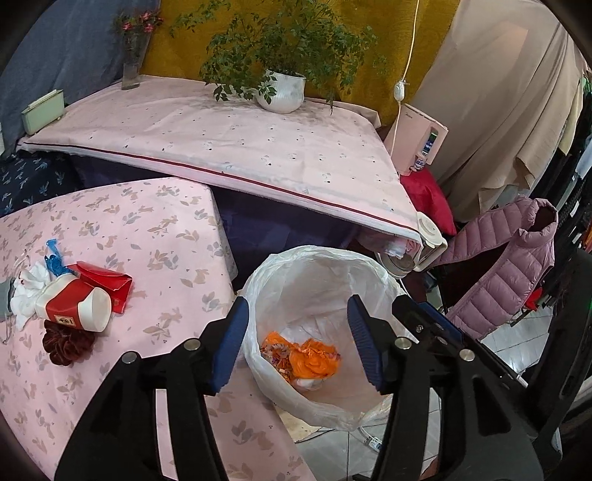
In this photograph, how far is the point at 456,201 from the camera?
91.9 cm

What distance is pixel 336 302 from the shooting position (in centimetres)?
41.1

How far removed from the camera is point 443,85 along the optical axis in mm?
598

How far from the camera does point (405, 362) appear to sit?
6.6 centimetres

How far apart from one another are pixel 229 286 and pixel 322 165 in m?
0.333

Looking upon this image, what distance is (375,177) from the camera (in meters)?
0.530

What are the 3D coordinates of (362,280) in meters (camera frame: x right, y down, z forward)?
(0.109, 0.066, 0.362)

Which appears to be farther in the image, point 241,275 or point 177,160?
point 241,275

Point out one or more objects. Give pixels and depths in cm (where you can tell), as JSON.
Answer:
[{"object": "red packet", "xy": [107, 283], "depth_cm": 19.2}, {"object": "white plastic bag", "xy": [318, 266], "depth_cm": 35.4}, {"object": "table", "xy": [155, 237], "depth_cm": 28.8}, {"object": "red-and-white cup", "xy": [76, 305]}, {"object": "dark red scrunchie", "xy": [65, 344]}, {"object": "blue scrap", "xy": [56, 261]}]

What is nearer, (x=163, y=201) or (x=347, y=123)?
(x=163, y=201)

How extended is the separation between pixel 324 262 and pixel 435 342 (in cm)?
25.5

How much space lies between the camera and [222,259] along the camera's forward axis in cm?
30.5

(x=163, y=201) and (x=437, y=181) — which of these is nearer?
(x=163, y=201)

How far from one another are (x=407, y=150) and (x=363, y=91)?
32.7 cm

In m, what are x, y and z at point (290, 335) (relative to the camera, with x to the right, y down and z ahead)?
(-0.014, 0.213, 0.476)

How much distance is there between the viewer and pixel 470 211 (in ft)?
2.694

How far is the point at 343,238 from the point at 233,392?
55.6 cm

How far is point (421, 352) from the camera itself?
7.0cm
